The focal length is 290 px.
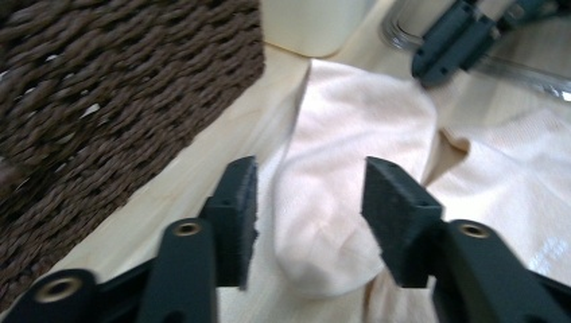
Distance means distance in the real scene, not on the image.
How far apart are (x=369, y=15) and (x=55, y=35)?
9.42 inches

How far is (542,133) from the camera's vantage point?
186mm

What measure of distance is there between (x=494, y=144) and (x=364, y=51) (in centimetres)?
11.6

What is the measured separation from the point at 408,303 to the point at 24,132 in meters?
0.174

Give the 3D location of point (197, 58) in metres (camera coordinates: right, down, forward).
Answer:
(-0.049, -0.057, 0.162)

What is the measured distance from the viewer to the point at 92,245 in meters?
0.156

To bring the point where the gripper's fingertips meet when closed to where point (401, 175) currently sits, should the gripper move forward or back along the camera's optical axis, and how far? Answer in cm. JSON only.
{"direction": "back", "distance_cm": 2.7}

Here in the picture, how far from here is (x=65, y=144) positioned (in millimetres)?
126

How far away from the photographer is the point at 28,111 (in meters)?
0.103

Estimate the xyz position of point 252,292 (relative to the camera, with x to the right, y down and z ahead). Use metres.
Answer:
(-0.016, 0.064, 0.143)

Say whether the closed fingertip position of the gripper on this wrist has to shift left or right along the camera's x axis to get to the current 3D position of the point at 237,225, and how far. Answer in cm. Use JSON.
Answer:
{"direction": "left", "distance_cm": 2.2}

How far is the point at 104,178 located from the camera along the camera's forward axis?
148mm

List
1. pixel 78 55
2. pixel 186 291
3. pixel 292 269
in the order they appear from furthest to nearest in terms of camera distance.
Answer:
pixel 292 269
pixel 78 55
pixel 186 291

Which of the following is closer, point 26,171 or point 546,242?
point 26,171

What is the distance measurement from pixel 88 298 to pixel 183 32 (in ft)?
0.420

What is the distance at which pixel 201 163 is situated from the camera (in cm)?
18.3

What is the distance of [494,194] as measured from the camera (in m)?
0.166

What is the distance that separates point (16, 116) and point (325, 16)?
0.577 ft

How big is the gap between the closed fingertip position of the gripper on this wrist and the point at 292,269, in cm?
5.8

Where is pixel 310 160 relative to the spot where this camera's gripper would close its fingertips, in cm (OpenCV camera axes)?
(0.5, -0.8, 6.3)

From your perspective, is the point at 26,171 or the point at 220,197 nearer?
the point at 220,197

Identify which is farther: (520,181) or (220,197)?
(520,181)

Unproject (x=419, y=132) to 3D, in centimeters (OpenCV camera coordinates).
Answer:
(8.3, -1.8, 18.1)

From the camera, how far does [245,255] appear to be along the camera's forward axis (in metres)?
0.079

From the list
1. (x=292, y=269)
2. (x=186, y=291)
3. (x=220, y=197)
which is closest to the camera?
(x=186, y=291)

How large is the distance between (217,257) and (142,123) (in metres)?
0.108

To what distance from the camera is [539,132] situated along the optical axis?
187 mm
